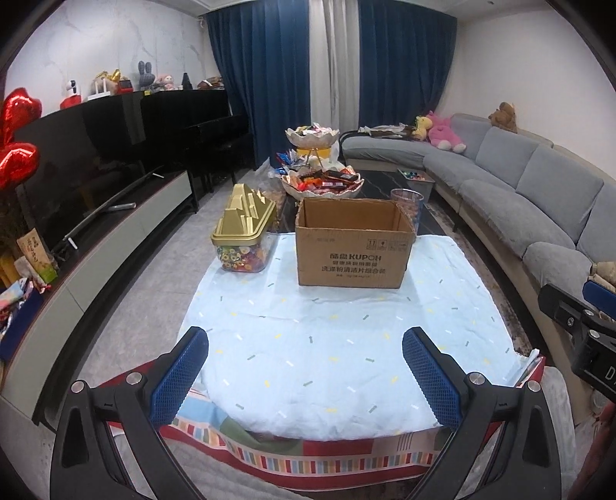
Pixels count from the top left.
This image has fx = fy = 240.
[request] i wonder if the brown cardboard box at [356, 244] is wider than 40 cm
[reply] Nope.
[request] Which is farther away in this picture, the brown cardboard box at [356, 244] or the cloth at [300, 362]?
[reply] The brown cardboard box.
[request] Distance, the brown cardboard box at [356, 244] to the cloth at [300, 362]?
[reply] 0.239 m.
